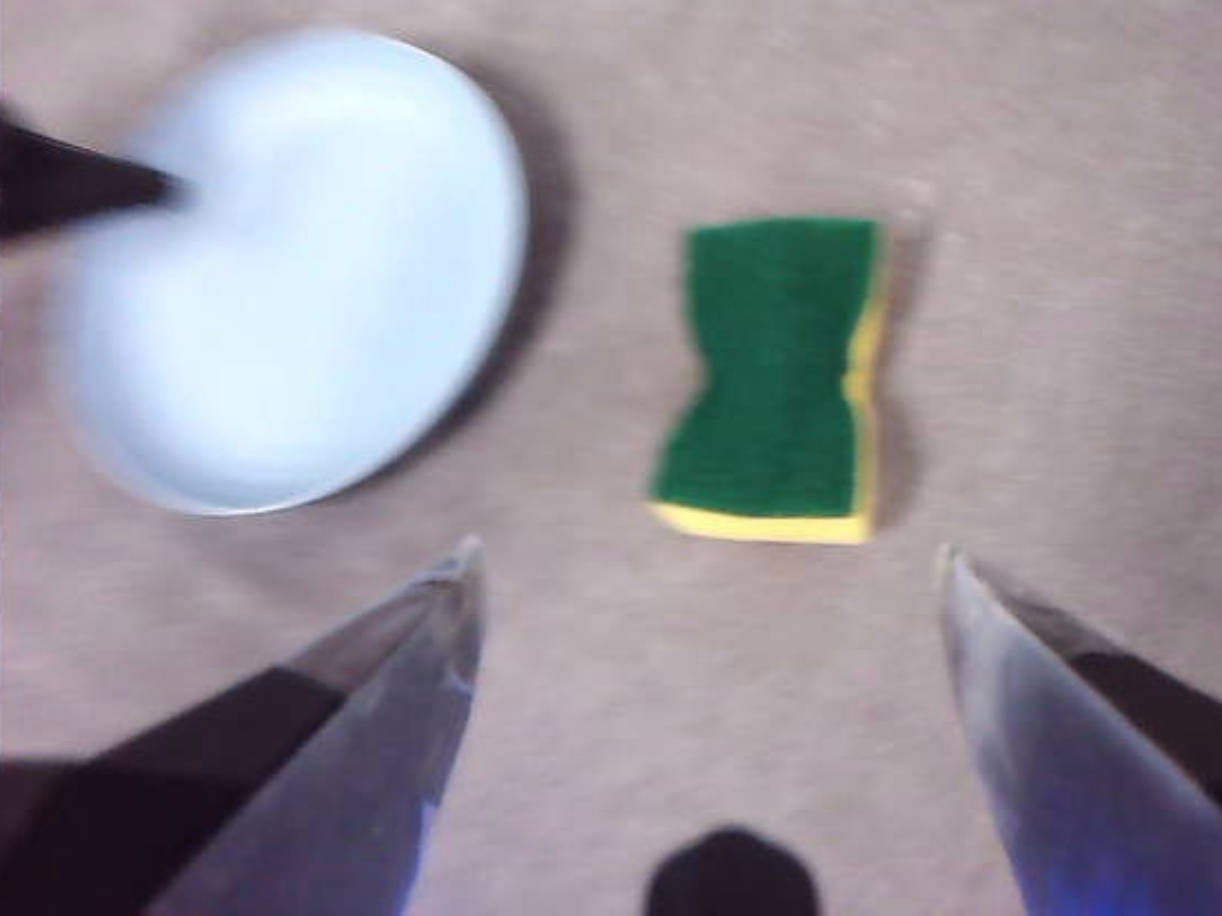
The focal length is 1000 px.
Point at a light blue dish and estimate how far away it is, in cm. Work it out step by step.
Location: (271, 333)
Edges: (164, 505), (420, 51)
Apparent size = √((420 - 164)² + (505 - 51)²) = 521 px
True size ≈ 20.6 cm
Depth = focal length × true size / apparent size = 1000 × 20.6 / 521 = 39.5 cm
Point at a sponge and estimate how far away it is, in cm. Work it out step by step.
Location: (770, 455)
Edges: (760, 540), (778, 219)
Apparent size = √((778 - 760)² + (540 - 219)²) = 322 px
True size ≈ 10.3 cm
Depth = focal length × true size / apparent size = 1000 × 10.3 / 322 = 32.0 cm
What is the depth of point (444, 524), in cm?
36.7
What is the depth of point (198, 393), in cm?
41.1
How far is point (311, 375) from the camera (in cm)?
39.8
